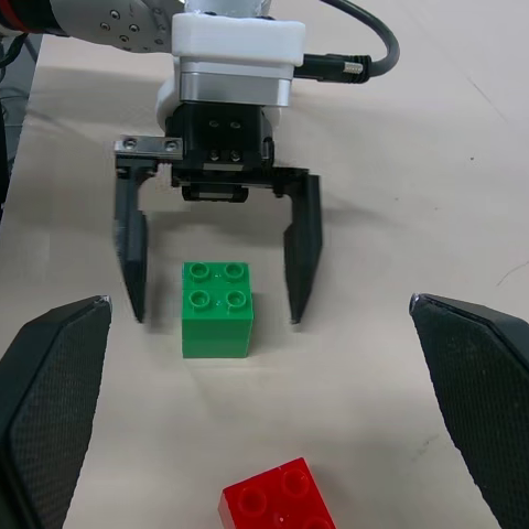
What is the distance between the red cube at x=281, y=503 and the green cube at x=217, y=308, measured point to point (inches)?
about 3.1 inches
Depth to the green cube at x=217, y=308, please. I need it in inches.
about 7.3 inches
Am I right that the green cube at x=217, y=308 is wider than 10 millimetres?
yes
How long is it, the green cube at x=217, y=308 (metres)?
about 0.045 metres
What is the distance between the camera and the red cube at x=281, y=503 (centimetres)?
about 14.0 centimetres
